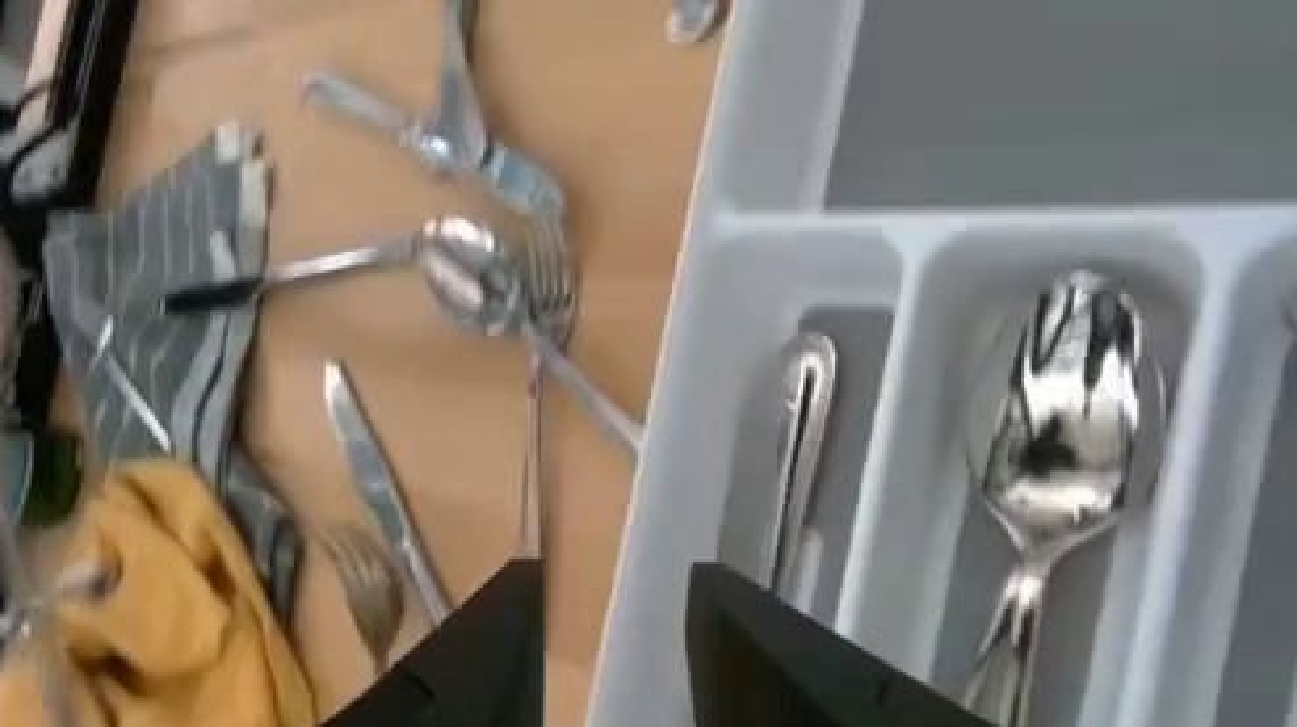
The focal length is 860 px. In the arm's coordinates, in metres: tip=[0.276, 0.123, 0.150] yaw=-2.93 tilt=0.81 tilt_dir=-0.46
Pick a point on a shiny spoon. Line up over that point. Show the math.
Shiny spoon: at (1051, 452)
Where the gripper would land: (954, 565)
Gap right in the image ≈ 0.027 m
Gap up in the image ≈ 0.028 m
Image right, in the arm's axes = (cos(yaw), sin(yaw)) = (cos(-2.93), sin(-2.93)) = (-0.978, -0.210)
Image up, in the arm's axes = (-sin(yaw), cos(yaw)) = (0.210, -0.978)
Move = gap right × image right + gap up × image up = 0.027 × (-0.978, -0.210) + 0.028 × (0.210, -0.978) = (-0.021, -0.033) m
Goal = tip + move = (0.276, 0.123) + (-0.021, -0.033) = (0.255, 0.090) m
Distance to move = √((-0.021)² + (-0.033)²) = 0.039 m
Already lined up (within 0.02 m)? 0.039 ≥ 0.02, so no
